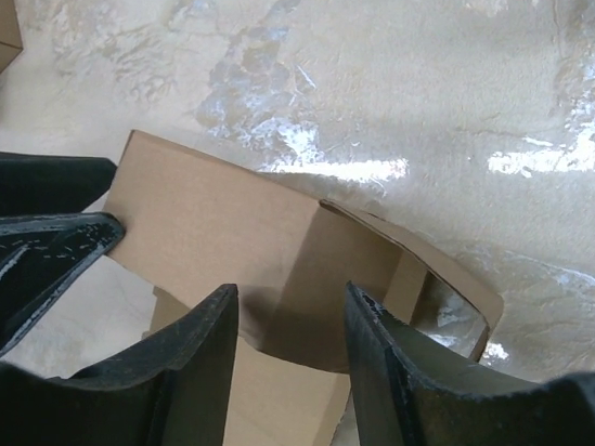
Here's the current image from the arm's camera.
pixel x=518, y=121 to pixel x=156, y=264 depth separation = 3.4cm
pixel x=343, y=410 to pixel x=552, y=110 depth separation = 5.1cm
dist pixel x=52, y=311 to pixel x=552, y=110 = 43.9cm
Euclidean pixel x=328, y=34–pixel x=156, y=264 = 17.4cm
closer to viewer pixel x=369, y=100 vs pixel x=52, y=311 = Pixel x=369, y=100
